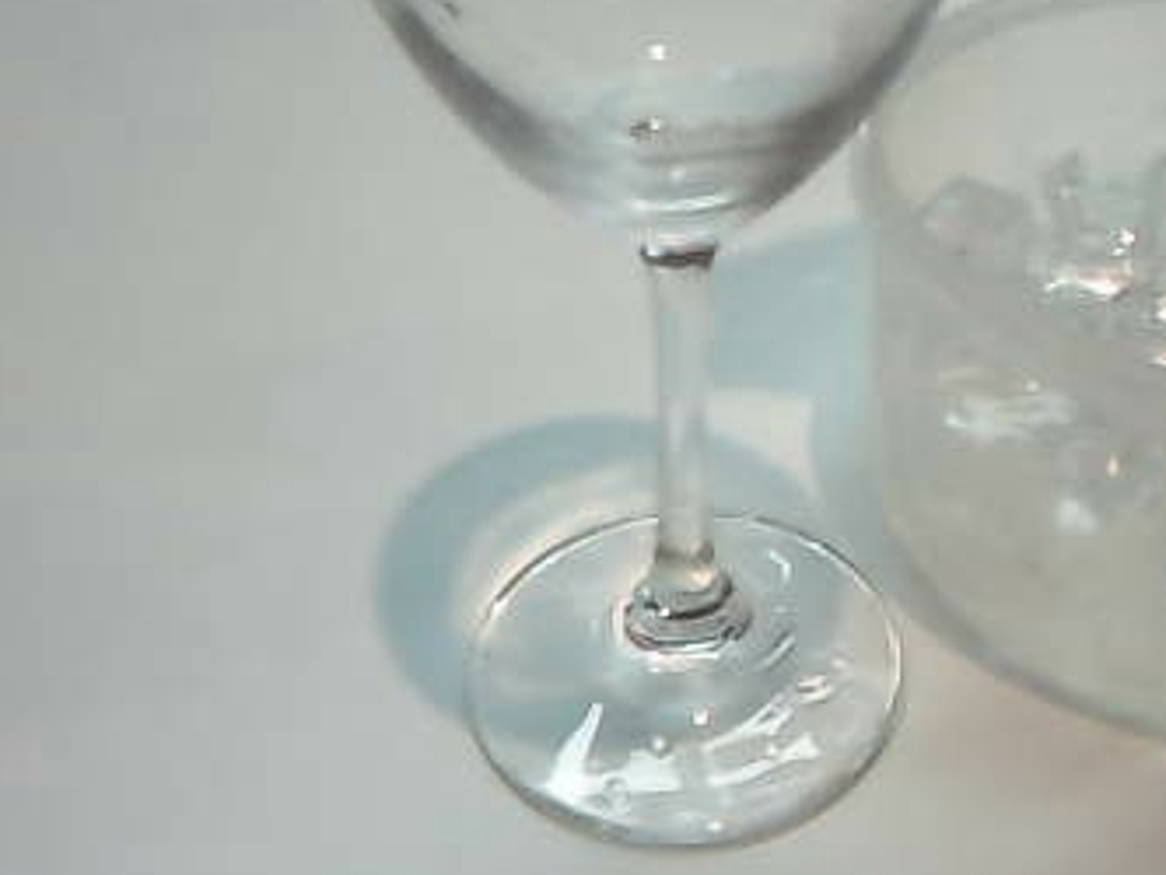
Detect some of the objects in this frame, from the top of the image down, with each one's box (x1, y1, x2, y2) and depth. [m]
1. clear ice cube: [1033, 154, 1155, 301]; 0.320 m
2. clear ice cube: [921, 175, 1036, 270]; 0.303 m

